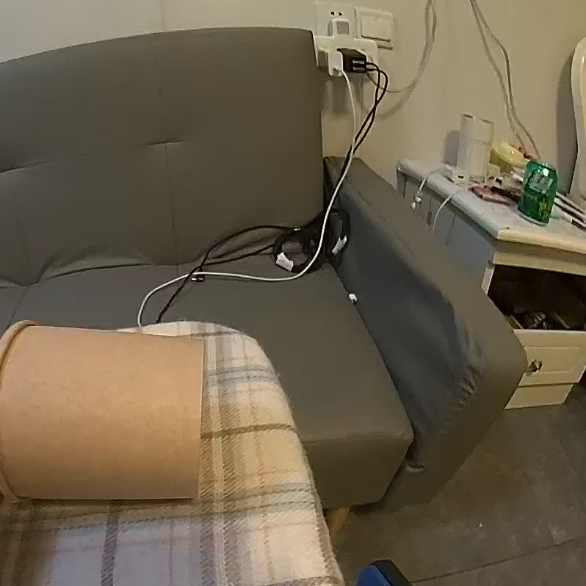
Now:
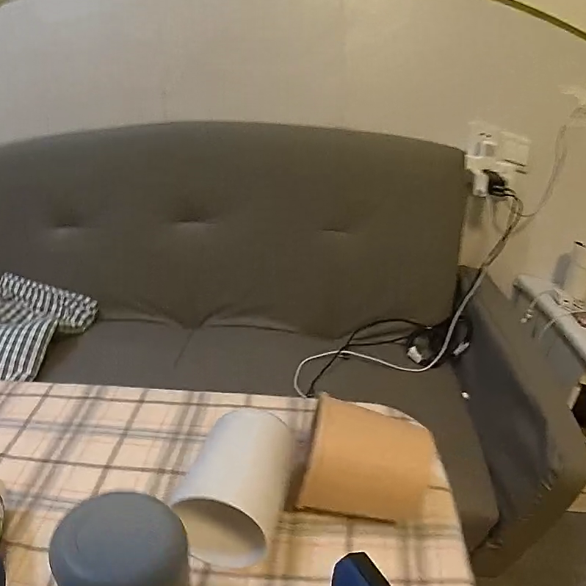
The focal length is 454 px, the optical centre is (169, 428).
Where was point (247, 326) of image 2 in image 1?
[89, 269]
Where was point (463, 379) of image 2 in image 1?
[347, 279]
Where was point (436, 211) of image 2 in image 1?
[284, 99]
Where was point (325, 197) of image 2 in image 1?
[148, 108]
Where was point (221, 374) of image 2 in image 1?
hidden
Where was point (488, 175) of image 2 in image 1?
[344, 52]
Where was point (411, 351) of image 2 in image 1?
[280, 259]
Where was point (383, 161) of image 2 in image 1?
[211, 56]
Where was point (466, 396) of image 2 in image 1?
[354, 298]
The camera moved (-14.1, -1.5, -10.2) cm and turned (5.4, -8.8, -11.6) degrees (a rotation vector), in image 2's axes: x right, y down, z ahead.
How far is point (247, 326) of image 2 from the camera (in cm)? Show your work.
Same point in image 1: (89, 269)
Lens distortion: too large to triangulate
Depth by eye ≈ 96.5 cm
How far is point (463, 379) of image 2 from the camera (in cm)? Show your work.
Same point in image 1: (347, 279)
Lens distortion: too large to triangulate
Depth by eye ≈ 77.0 cm
